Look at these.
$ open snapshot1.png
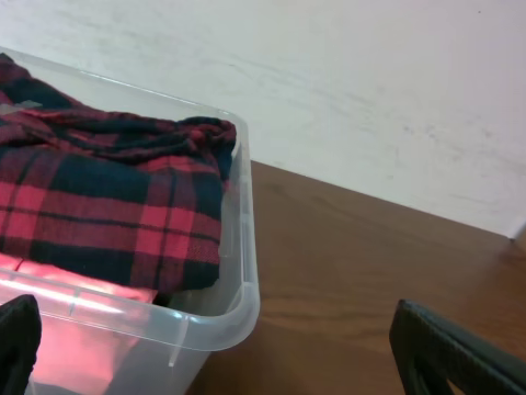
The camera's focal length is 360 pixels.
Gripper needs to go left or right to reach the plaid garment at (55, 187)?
Left.
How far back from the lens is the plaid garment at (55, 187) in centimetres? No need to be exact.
Around 19cm.
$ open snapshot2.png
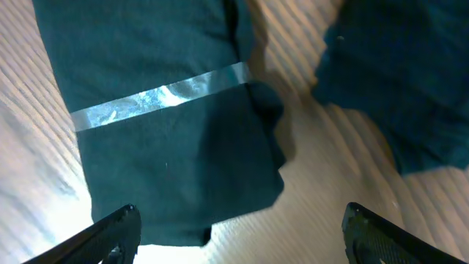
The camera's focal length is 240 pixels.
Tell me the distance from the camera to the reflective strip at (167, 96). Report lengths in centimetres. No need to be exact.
Around 14cm.
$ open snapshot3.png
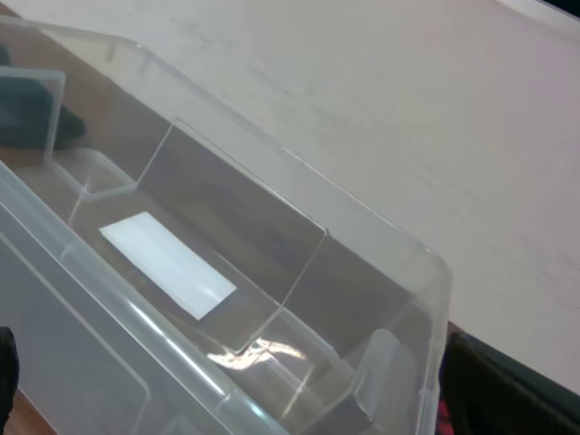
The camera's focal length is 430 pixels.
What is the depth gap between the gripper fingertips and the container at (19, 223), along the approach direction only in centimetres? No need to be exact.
Around 9cm.
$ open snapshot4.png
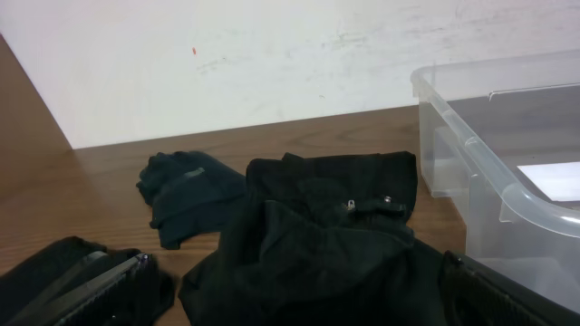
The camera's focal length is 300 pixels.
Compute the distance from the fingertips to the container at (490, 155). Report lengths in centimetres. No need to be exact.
Around 16cm.
